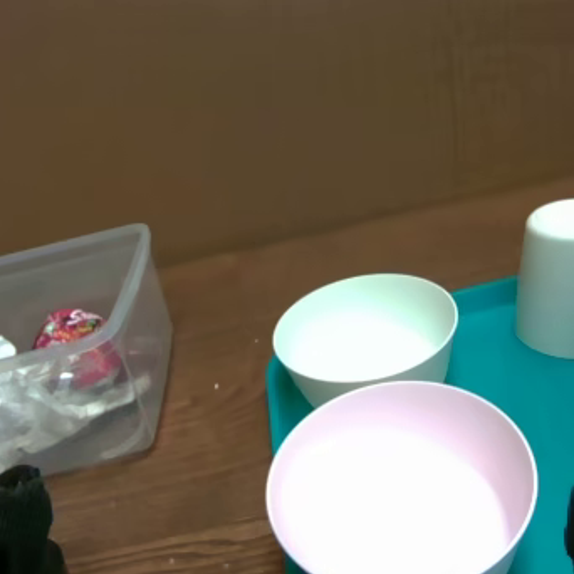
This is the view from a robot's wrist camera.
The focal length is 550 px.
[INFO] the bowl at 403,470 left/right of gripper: right
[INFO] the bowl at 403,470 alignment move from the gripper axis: right by 49 mm; down by 131 mm
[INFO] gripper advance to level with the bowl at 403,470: 147 mm
